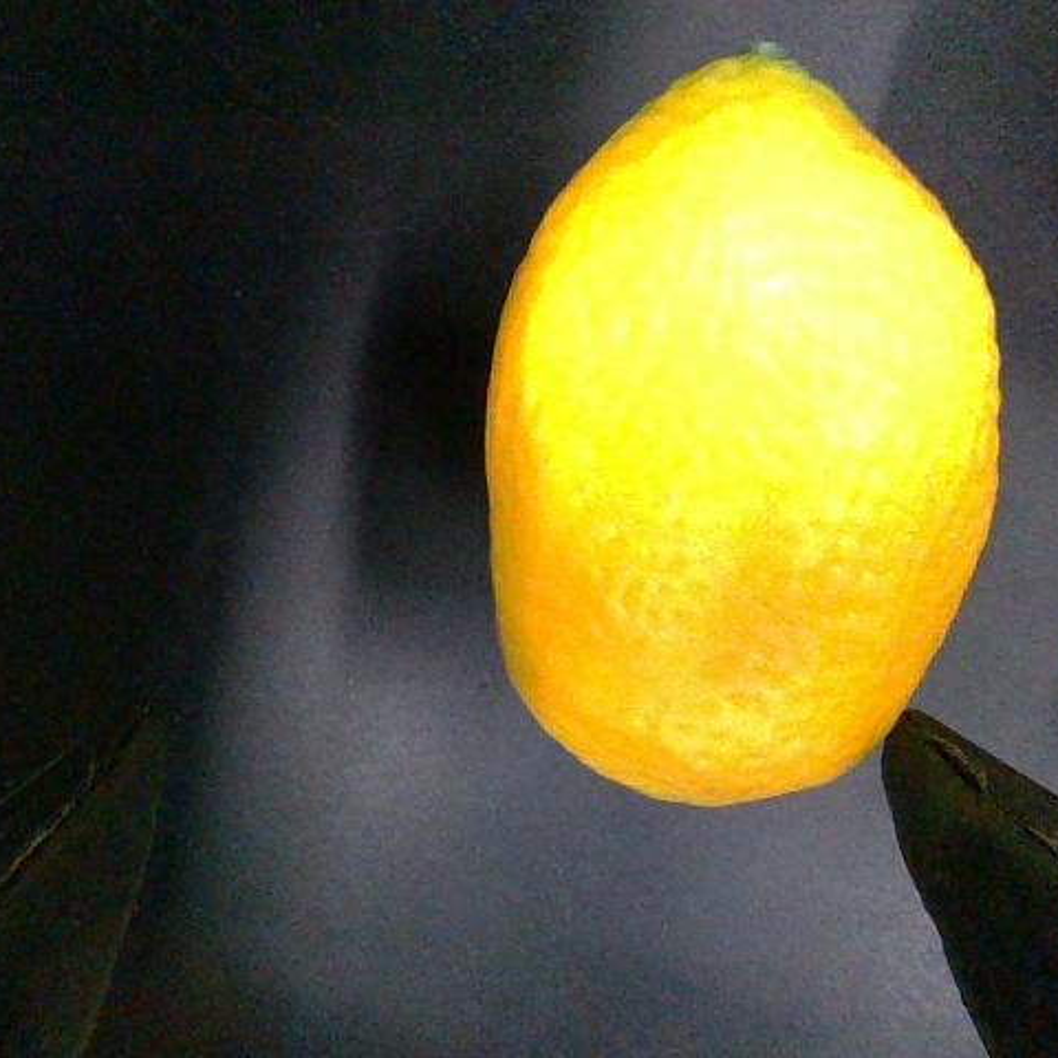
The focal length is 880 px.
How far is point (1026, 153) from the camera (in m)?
0.124
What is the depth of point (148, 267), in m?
0.152
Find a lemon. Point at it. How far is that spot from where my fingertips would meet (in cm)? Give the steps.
Where the fingertips would meet: pixel (519, 736), depth ≈ 10.0 cm
Lemon: pixel (750, 430), depth ≈ 8.0 cm
Forward = object depth - fingertip depth = 8.0 - 10.0 = -2.0 cm
Right of the fingertips ≈ 1.9 cm
Down from the fingertips ≈ -3.2 cm
Straight-line distance = sqrt(forward^2 + right^2 + down^2) = sqrt((-2.0)^2 + 1.9^2 + (-3.2)^2) = 4.2 cm
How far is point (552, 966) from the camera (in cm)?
16.5
